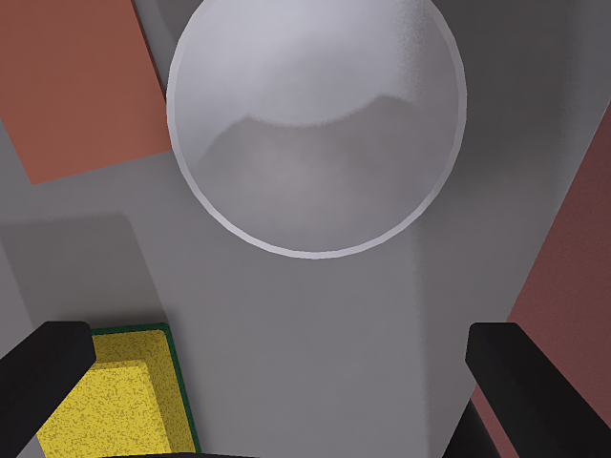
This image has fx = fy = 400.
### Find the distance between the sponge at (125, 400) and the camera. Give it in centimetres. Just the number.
18.9

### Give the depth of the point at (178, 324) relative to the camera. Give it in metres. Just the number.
0.216

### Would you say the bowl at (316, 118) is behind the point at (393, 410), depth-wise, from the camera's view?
no

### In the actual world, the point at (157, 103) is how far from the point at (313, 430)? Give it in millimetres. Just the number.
200

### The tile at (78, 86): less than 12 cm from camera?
no

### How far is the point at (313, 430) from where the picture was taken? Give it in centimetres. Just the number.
23.8

